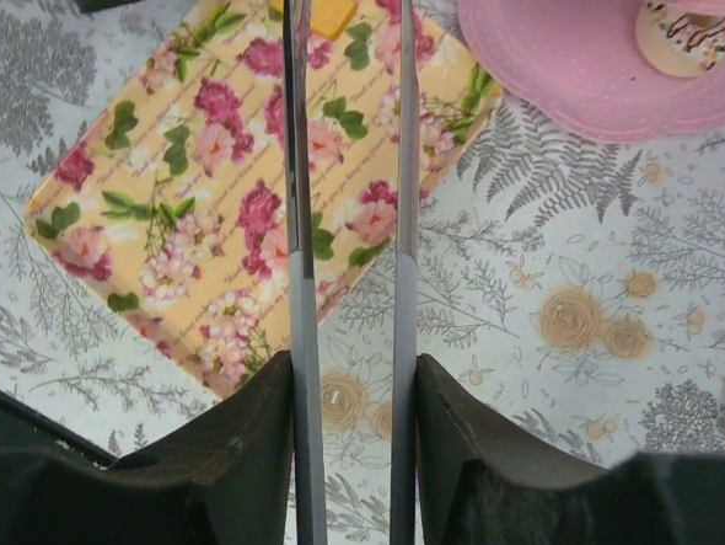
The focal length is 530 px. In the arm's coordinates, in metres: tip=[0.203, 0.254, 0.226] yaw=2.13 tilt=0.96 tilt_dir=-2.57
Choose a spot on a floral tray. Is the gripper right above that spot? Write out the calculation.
Floral tray: pixel (211, 210)
Spot straight below the gripper: (368, 356)
Gap right in the picture ≈ -0.109 m
Gap up in the picture ≈ 0.103 m
Picture right, in the arm's axes = (cos(yaw), sin(yaw)) = (cos(2.13), sin(2.13)) = (-0.531, 0.848)
Picture up, in the arm's axes = (-sin(yaw), cos(yaw)) = (-0.848, -0.531)
Move = gap right × picture right + gap up × picture up = -0.109 × (-0.531, 0.848) + 0.103 × (-0.848, -0.531) = (-0.029, -0.147) m
Goal = tip + move = (0.203, 0.254) + (-0.029, -0.147) = (0.174, 0.107) m
Length of the move = √((-0.029)² + (-0.147)²) = 0.150 m
Lined up (within 0.02 m)? 0.150 ≥ 0.02, so no
